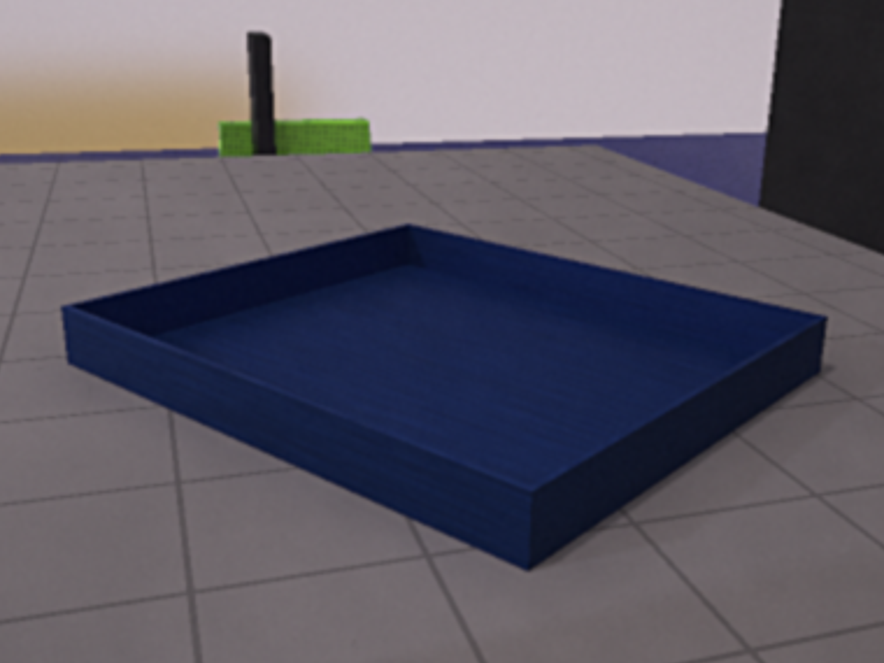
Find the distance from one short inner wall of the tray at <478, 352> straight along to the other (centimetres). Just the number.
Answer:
15.2
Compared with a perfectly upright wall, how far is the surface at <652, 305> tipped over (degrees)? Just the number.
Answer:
0
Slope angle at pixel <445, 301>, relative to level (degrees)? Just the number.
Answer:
0
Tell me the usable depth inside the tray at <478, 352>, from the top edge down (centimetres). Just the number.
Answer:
1.5
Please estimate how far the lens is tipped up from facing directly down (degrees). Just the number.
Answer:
71
